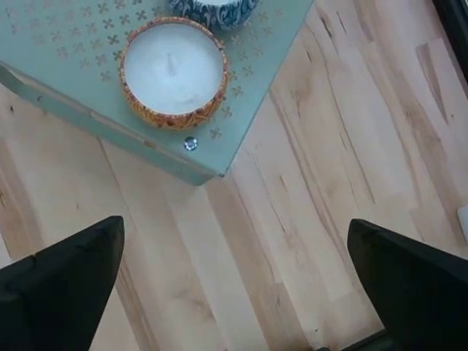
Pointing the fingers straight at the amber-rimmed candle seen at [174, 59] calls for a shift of 3.0 centimetres to the left and 5.5 centimetres up.
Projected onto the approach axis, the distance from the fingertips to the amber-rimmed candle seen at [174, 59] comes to 9.5 centimetres.
